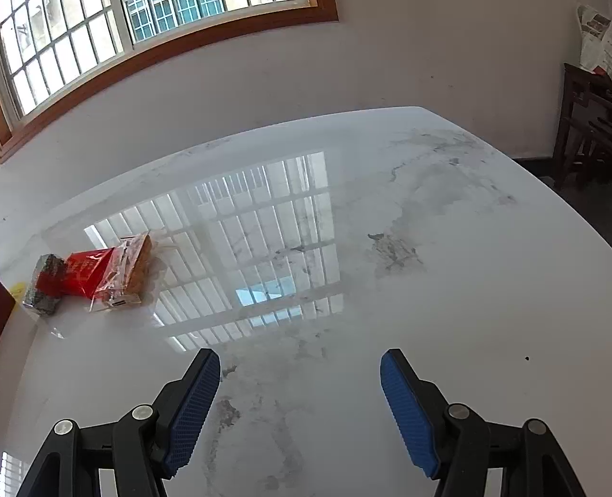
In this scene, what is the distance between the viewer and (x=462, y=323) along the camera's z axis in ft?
0.477

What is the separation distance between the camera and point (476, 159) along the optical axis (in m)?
0.296

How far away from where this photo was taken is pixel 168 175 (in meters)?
0.399

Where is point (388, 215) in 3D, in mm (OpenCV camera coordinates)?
(67, -27, 230)

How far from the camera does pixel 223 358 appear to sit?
15.2 centimetres

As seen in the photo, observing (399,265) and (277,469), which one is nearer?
(277,469)

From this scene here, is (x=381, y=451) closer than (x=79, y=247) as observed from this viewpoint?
Yes

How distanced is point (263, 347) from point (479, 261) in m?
0.153

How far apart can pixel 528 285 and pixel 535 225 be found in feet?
0.261

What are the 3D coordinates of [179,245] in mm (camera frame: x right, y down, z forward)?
(-113, -5, 247)

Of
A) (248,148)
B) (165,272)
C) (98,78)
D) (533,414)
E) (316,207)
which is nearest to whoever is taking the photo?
(533,414)

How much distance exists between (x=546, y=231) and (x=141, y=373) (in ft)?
1.070

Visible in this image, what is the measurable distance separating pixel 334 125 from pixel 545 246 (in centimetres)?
34.9

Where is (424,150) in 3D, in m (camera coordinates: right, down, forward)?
(0.144, -0.121, 0.324)

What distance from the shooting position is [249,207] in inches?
10.79

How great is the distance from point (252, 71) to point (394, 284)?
995mm

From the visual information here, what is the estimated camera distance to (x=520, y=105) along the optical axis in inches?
43.76

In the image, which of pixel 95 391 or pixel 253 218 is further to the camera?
pixel 253 218

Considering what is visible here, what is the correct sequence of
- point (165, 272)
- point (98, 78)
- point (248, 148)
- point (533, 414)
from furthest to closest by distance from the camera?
point (98, 78)
point (248, 148)
point (165, 272)
point (533, 414)

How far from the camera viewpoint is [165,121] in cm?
91.5

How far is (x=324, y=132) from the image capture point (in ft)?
1.348

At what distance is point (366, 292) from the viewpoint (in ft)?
0.570

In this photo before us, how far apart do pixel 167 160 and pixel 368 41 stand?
35.10 inches
